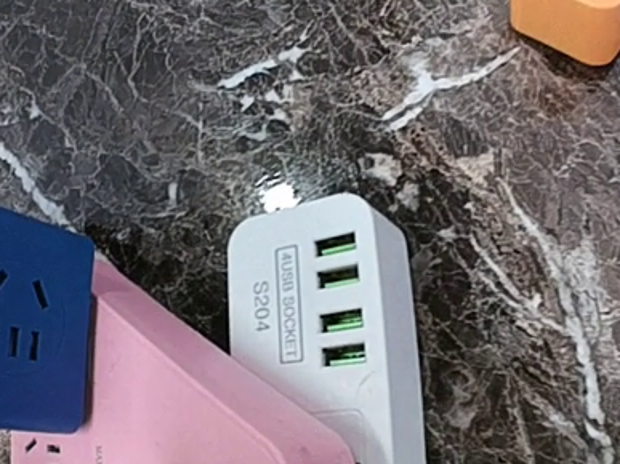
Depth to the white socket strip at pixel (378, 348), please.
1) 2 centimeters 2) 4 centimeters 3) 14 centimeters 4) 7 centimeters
3) 14 centimeters
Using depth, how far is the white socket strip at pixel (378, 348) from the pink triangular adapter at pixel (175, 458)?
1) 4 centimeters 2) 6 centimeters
2) 6 centimeters
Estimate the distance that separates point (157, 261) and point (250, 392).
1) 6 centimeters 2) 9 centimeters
2) 9 centimeters
